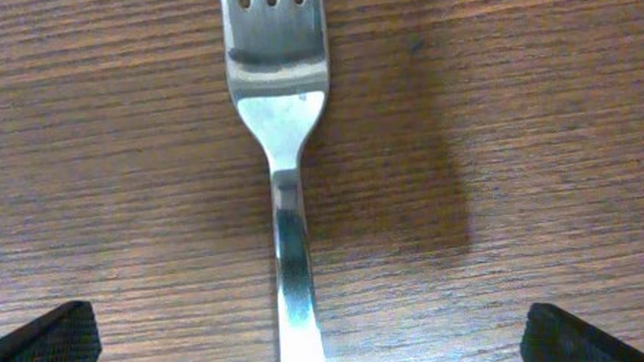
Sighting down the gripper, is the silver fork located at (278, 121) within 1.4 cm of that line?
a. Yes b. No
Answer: b
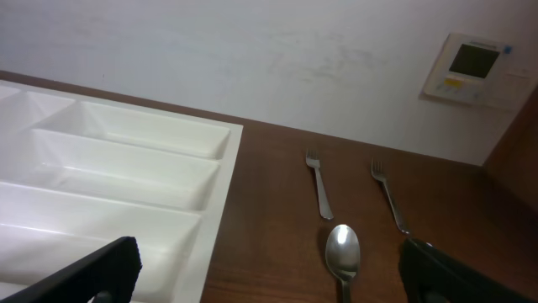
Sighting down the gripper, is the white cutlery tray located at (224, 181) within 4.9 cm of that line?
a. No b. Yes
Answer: a
